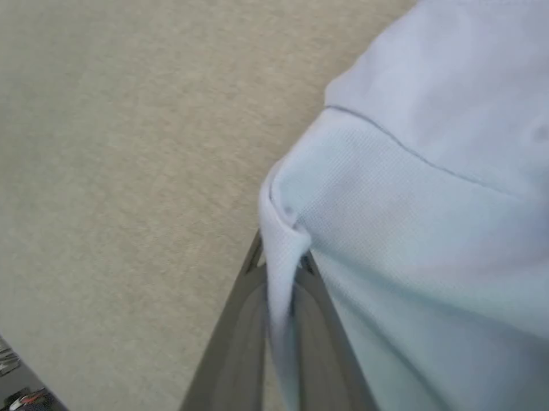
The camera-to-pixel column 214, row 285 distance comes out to 13.2 cm.
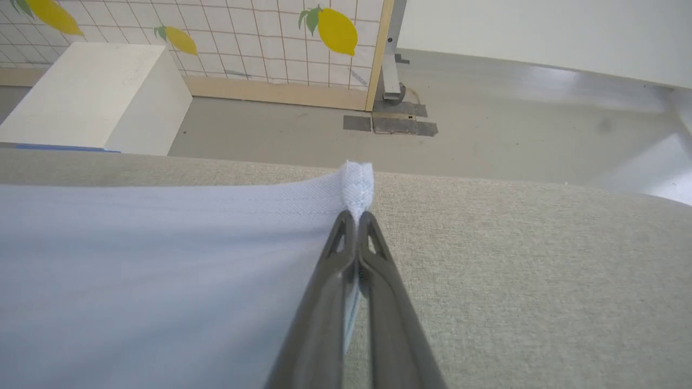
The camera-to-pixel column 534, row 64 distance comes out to 77.9 cm.
